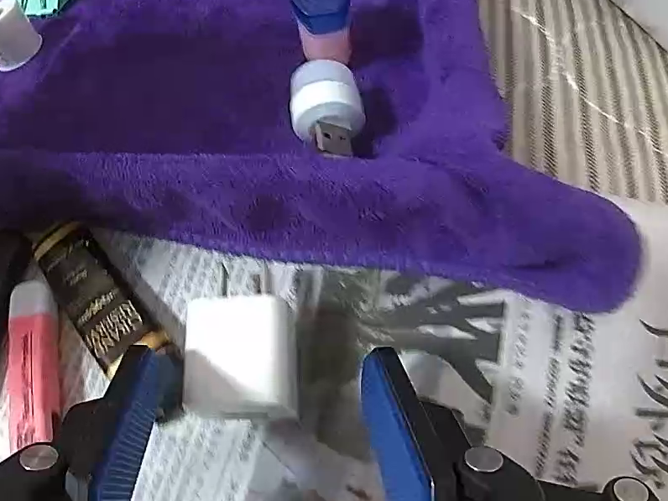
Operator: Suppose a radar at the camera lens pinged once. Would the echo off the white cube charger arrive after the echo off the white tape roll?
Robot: no
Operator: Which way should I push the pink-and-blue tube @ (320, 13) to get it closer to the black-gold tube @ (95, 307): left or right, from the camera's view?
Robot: left
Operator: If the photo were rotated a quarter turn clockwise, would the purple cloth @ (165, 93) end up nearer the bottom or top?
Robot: top
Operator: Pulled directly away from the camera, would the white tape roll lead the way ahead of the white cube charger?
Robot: yes
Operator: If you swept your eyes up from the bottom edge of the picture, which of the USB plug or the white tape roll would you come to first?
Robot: the USB plug
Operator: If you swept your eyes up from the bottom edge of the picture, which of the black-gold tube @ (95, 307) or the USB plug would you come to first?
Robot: the black-gold tube
